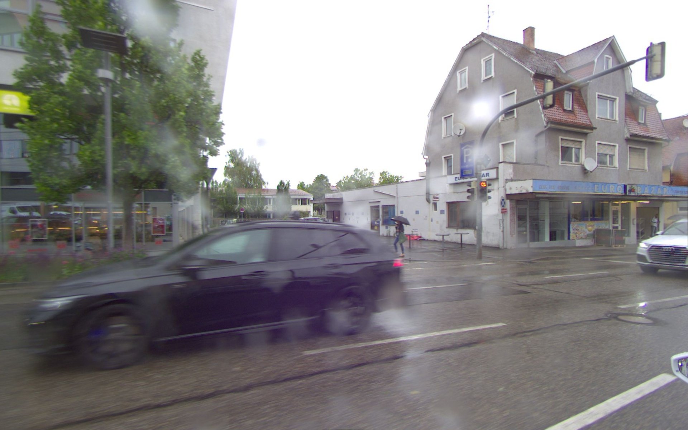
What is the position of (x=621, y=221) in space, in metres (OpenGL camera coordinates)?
(17.85, -0.27, -22.90)

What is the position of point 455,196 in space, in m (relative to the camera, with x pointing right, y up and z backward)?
(6.56, 1.24, -21.29)

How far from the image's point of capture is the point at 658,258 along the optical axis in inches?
426

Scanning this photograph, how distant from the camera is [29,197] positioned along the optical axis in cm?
1614

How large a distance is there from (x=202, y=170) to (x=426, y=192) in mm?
14994

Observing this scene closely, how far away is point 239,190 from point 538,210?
6856 cm

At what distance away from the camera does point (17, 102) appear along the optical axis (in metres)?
14.5

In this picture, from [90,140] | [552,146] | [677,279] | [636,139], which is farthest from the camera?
[636,139]

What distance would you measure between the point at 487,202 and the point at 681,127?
27.0 meters

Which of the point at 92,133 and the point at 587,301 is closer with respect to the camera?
the point at 587,301

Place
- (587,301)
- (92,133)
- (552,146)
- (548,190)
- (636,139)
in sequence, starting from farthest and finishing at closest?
(636,139) → (552,146) → (548,190) → (92,133) → (587,301)

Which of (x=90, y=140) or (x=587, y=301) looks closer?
(x=587, y=301)

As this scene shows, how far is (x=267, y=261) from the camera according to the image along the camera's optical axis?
4.34 meters

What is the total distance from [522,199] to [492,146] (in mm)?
3919

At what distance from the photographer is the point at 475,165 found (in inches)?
582

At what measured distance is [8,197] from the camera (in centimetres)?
1592

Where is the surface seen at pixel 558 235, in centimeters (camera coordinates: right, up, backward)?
(1227, -97, -2041)

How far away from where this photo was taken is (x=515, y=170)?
18486 millimetres

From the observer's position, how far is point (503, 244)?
18.2m

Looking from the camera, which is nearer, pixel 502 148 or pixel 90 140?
pixel 90 140

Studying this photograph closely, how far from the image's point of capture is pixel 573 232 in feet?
67.5

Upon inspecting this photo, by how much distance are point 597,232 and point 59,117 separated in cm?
2680

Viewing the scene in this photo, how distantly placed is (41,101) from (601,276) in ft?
57.4
